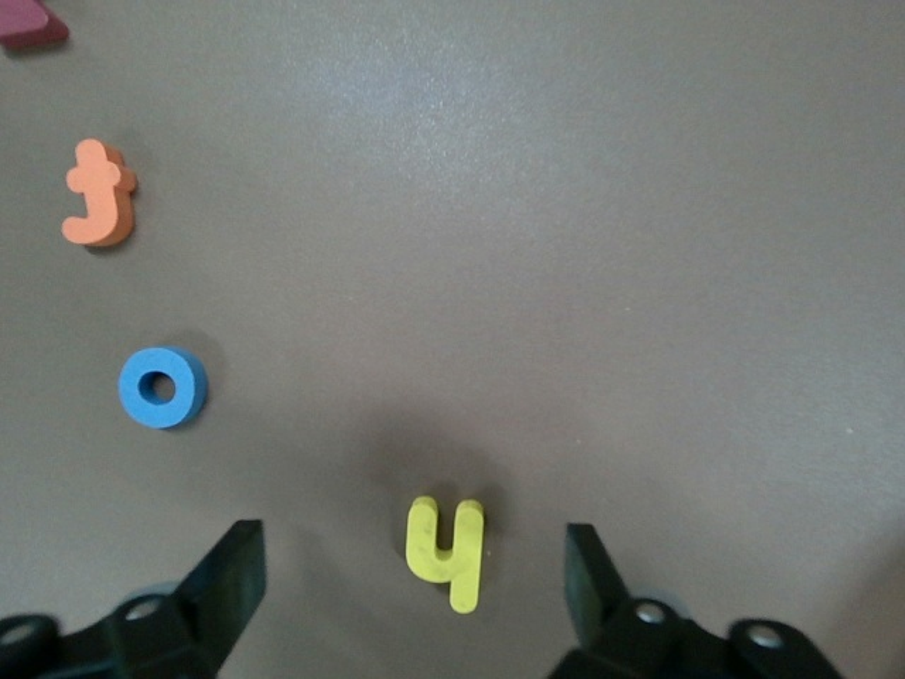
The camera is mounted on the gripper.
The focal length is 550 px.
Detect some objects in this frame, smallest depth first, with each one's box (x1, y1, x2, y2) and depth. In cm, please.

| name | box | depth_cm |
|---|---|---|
| orange letter | [62, 139, 137, 246] | 16.3 |
| blue ring | [119, 347, 208, 429] | 16.7 |
| yellow letter | [406, 497, 484, 614] | 16.8 |

